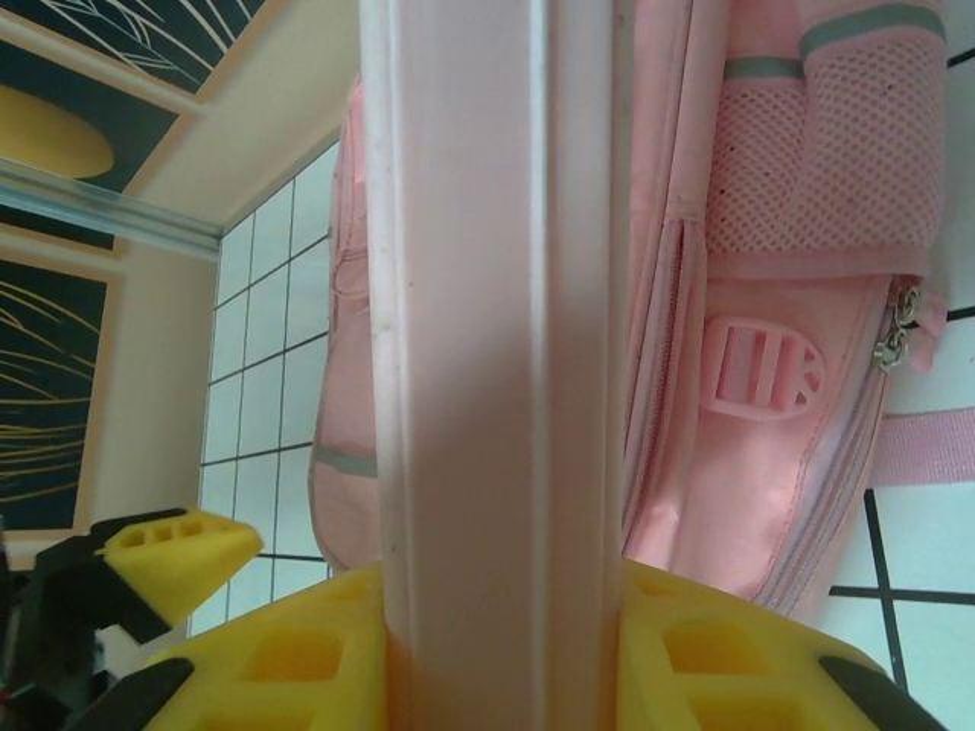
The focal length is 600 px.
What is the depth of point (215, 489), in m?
0.692
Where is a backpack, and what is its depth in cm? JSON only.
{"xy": [786, 174], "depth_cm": 20.9}
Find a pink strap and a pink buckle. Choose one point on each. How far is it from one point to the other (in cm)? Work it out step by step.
Pink strap: pixel (922, 448), depth ≈ 22.2 cm
Pink buckle: pixel (764, 373), depth ≈ 20.9 cm
Gap across the image ≈ 7.1 cm
Depth gap = 22.2 − 20.9 = 1.3 cm
Straight-line distance = √(gap across the image² + depth gap²) = √(7.1² + 1.3²) = 7.2 cm
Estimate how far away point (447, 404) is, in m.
0.064
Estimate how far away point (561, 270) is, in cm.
6.2
